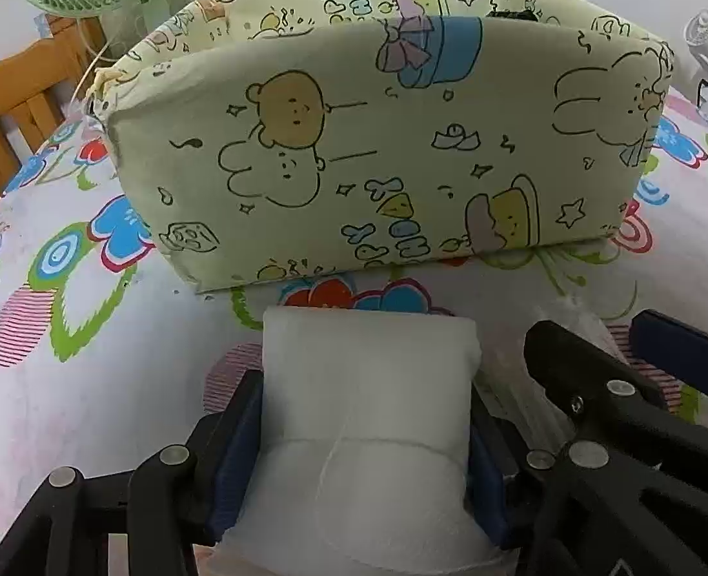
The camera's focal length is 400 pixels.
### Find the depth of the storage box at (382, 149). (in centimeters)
~11.2 cm.

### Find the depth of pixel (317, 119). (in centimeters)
~10.2 cm.

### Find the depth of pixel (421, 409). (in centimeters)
~9.1 cm.

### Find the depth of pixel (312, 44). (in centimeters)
~8.3 cm.

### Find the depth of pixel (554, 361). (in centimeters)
~9.6 cm.

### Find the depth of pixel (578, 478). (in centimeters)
~4.8 cm.

